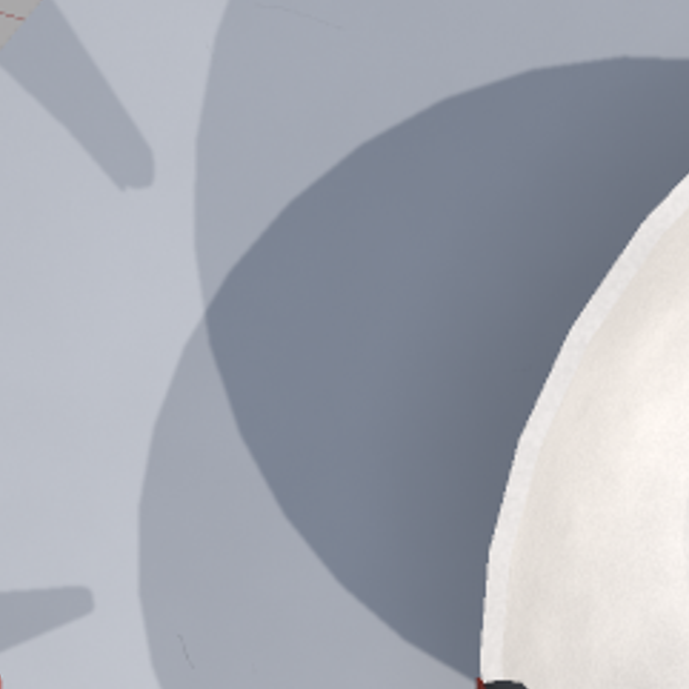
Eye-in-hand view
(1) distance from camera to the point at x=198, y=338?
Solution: 7.2 in
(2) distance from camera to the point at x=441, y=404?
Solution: 7.4 in
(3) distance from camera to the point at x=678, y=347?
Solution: 7.0 in
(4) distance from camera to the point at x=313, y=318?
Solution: 7.3 in
